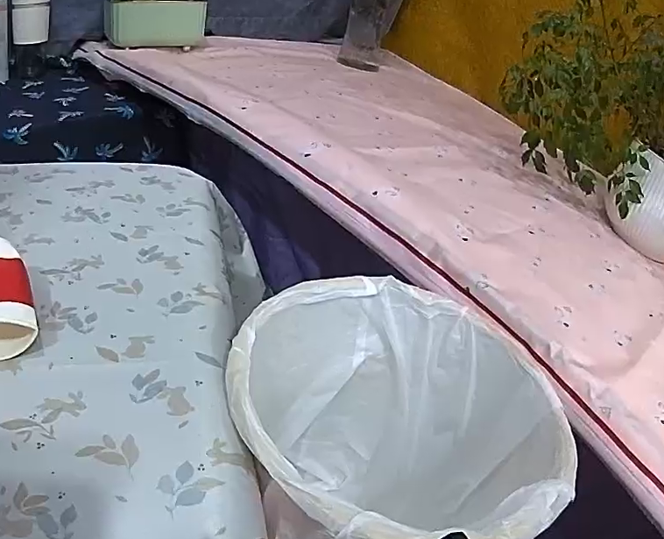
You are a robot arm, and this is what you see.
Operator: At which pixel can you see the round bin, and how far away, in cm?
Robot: (393, 418), 49.9 cm
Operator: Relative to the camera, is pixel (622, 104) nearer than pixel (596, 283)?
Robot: No.
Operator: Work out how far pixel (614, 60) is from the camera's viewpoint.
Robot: Roughly 71.7 cm.
